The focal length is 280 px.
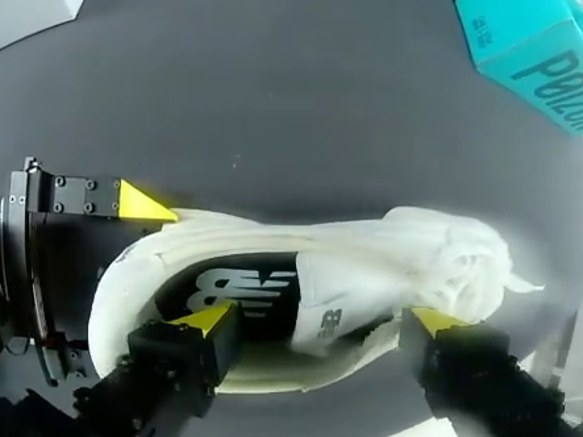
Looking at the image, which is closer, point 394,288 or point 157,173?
point 394,288

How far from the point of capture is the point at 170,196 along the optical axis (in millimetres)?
175

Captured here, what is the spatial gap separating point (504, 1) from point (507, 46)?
63 millimetres

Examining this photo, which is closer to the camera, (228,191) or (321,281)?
(321,281)

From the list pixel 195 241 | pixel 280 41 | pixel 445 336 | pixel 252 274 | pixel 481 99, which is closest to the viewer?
pixel 445 336

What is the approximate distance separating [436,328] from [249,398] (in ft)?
0.553

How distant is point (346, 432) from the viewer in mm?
204

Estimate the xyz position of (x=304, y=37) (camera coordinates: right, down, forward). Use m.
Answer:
(0.007, -0.152, 0.198)

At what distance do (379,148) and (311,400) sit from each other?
21.8 cm

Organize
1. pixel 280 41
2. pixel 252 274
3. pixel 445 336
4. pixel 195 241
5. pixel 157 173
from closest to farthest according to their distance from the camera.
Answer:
1. pixel 445 336
2. pixel 195 241
3. pixel 252 274
4. pixel 157 173
5. pixel 280 41

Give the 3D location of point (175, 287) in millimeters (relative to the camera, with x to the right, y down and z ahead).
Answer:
(-65, 38, 142)

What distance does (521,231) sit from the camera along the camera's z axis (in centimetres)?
26.7

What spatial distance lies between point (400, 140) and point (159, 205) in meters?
0.192

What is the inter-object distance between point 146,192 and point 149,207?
0.038 meters

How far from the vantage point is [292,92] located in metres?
0.196

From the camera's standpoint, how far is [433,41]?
9.25 inches

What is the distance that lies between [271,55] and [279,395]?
0.878 feet

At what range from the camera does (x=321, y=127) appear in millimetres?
201

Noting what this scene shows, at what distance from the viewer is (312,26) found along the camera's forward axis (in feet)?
0.656

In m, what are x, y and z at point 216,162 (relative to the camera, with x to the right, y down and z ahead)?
(-0.052, -0.037, 0.182)

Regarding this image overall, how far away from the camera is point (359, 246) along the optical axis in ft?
0.387

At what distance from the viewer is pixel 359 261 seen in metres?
0.116

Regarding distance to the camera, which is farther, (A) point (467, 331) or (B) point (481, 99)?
(B) point (481, 99)
